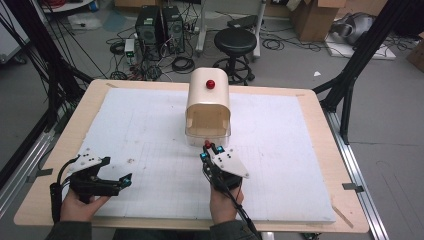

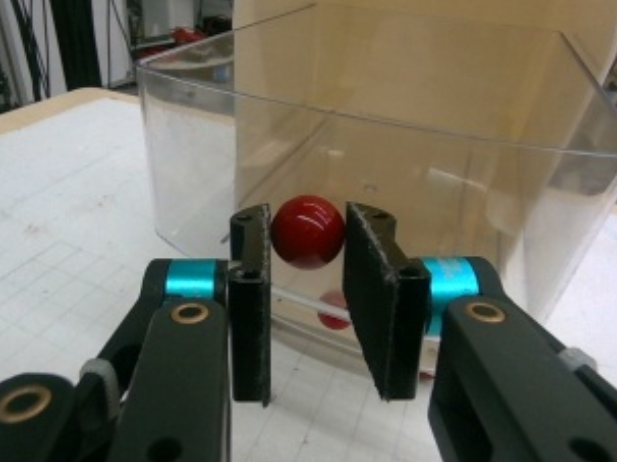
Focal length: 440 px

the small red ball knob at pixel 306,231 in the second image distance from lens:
9.9cm.
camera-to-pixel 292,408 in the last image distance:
21.6cm.
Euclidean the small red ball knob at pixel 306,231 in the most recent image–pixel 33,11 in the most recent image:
130.5cm.
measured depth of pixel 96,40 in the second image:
124.4cm.
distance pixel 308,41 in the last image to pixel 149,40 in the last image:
281.1cm.
